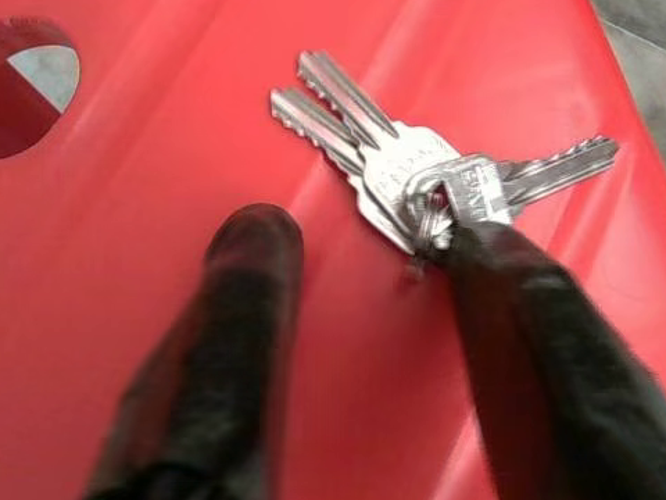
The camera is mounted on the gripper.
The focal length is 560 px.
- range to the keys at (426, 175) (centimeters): 10.5
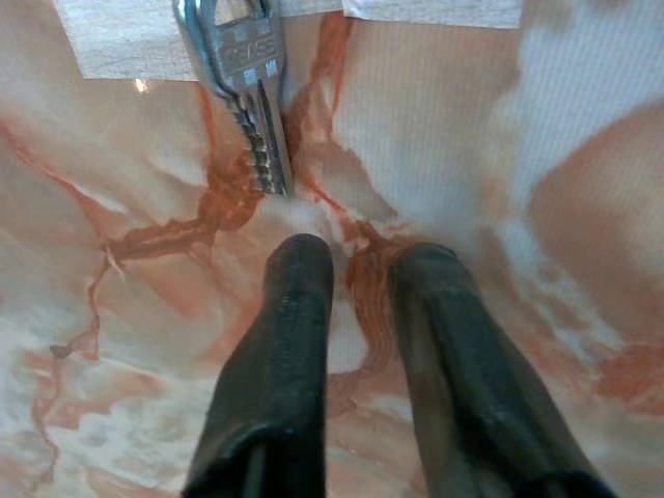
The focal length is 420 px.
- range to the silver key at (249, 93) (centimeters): 8.6
